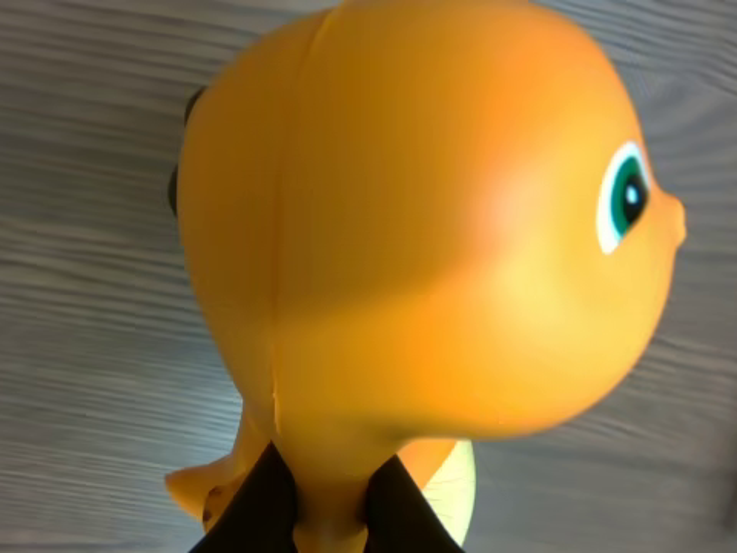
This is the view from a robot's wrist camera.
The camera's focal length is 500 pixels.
Camera distance of point column 69, row 223?
roughly 210 mm
How far are point column 301, row 504 and point column 636, row 500 from each other?
roughly 299 mm
Can you tell if point column 301, row 504 is more than 50 mm away from the camera? (Y/N)
Y
For this image, determine the depth of point column 59, row 34.
roughly 190 mm
